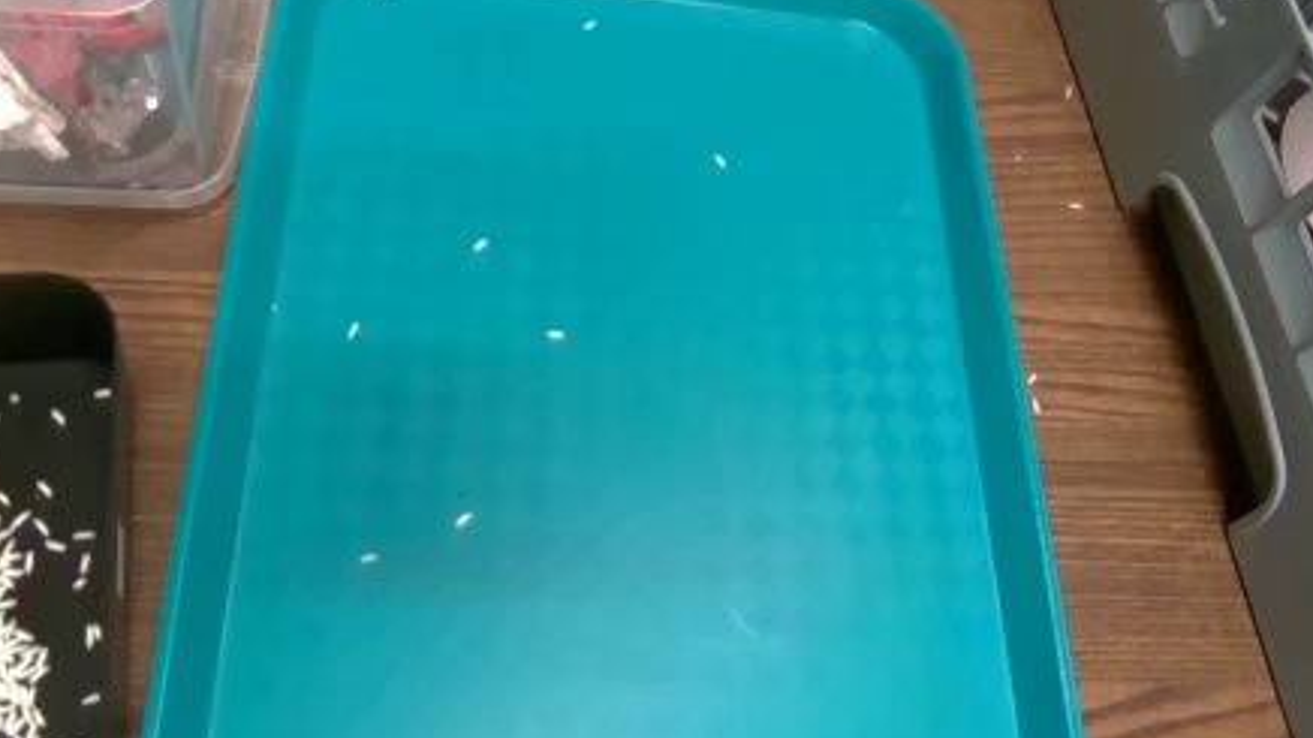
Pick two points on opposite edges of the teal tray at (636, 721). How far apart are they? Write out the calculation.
Actual size ≈ 30.1 cm
Edges: (194, 451), (1031, 451)
Apparent size = 1031 - 194 = 837 px
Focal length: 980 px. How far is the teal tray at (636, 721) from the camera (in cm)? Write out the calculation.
Distance = focal length · actual size / apparent size = 980 · 30.1 / 837 = 35.2 cm
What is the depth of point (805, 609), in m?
0.348
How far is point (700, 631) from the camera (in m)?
0.339
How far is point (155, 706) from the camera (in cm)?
29.1
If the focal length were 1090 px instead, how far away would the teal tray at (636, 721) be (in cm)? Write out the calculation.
Distance = focal length · actual size / apparent size = 1090 · 30.1 / 837 = 39.2 cm
